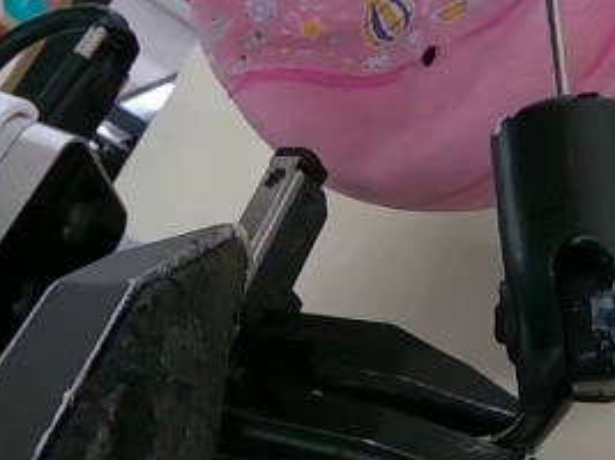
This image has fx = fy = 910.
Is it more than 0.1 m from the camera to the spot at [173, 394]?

No.

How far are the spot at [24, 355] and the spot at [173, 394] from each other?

About 0.014 m.

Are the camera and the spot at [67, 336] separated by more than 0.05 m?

Yes.

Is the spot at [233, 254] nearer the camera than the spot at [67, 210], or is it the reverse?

It's the spot at [233, 254].

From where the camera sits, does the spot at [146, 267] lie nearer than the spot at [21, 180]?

Yes.

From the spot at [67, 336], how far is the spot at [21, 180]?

I get 0.116 m.

